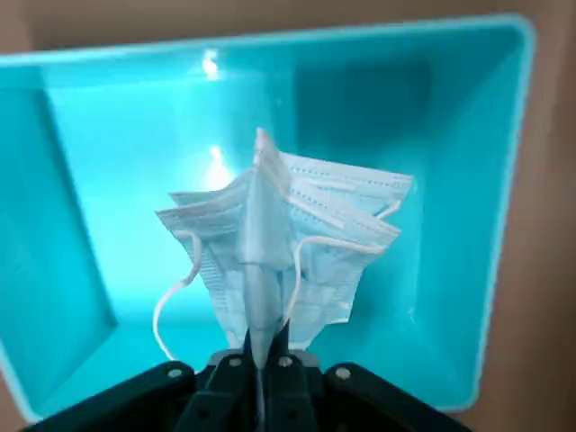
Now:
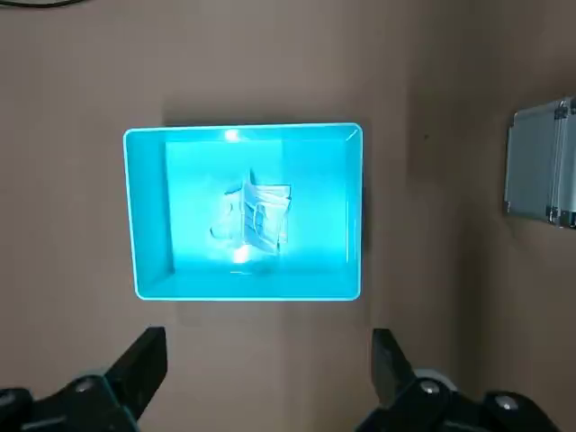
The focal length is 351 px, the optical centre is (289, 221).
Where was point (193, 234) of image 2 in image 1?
[142, 263]
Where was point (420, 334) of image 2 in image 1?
[531, 393]
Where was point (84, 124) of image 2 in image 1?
out of view
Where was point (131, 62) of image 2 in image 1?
out of view
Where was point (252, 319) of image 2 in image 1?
hidden
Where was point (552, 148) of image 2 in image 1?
out of view
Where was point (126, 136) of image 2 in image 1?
out of view
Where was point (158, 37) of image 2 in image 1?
out of view
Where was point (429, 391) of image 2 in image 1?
on the gripper
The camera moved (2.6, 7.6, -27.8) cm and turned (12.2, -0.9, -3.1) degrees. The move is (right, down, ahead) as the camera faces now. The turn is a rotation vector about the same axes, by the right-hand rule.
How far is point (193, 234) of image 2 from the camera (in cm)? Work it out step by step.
Same point in image 1: (142, 263)
Lens distortion: small
Without the rotation = (142, 263) rotated by (-12.2, 0.9, 3.1) degrees = (137, 333)
Parallax in y = 333 - 234 = 99 px
Pixels from centre = 333 - 221 = 112 px
Depth = (focal length * move down - pixels from centre * move ahead) / parallax = (351 * 7.6 - 112 * (-27.8)) / 99 = (2667.6 - (-3113.6)) / 99 = 5781.2 / 99 = 58.4 cm
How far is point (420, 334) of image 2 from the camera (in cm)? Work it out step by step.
Same point in image 1: (531, 393)
Lens distortion: small
Without the rotation = (531, 393) rotated by (-12.2, 0.9, 3.1) degrees = (563, 517)
Parallax in y = 517 - 334 = 183 px
Pixels from centre = 517 - 221 = 296 px
Depth = (focal length * move down - pixels from centre * move ahead) / parallax = (351 * 7.6 - 296 * (-27.8)) / 183 = (2667.6 - (-8228.8)) / 183 = 10896.4 / 183 = 59.5 cm
